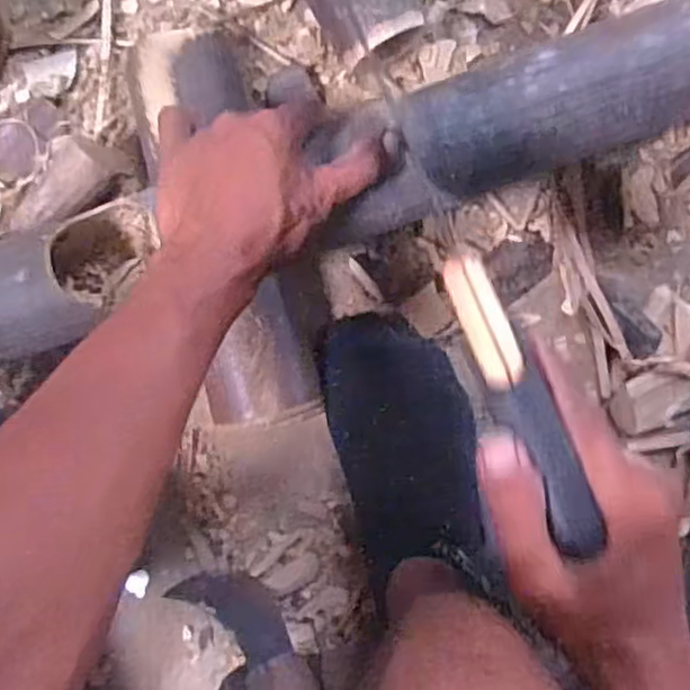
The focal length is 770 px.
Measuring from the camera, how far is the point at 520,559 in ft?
1.067

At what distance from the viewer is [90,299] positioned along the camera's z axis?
20.68 inches

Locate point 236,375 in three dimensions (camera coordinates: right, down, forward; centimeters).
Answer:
(-7.6, 2.0, 53.3)

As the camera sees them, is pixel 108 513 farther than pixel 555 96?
No

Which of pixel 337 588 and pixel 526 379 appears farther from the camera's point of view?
pixel 337 588

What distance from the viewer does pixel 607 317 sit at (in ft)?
1.773

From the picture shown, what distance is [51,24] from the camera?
559 millimetres

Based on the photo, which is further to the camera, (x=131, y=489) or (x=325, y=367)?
(x=325, y=367)

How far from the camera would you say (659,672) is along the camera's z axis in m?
0.343

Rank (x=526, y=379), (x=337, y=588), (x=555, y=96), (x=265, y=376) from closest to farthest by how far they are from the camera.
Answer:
(x=526, y=379)
(x=555, y=96)
(x=265, y=376)
(x=337, y=588)

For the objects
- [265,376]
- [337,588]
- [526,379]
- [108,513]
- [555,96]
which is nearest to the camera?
[108,513]

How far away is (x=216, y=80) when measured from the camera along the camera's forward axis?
1.688 ft

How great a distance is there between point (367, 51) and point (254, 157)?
120 mm

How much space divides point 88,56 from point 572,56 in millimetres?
345

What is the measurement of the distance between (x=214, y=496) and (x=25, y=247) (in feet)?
0.763

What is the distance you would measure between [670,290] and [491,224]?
133 mm

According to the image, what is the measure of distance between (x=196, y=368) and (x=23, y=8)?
0.367m

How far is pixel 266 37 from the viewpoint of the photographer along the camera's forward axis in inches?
21.75

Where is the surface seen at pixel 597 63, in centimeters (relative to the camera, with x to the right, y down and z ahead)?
(15.0, -16.9, 44.9)

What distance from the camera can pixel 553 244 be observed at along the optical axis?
1.802 ft

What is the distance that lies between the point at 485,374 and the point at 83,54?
1.325ft

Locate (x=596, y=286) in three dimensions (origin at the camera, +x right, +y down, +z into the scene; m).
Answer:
(0.175, -0.042, 0.538)

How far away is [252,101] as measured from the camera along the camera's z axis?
1.824ft
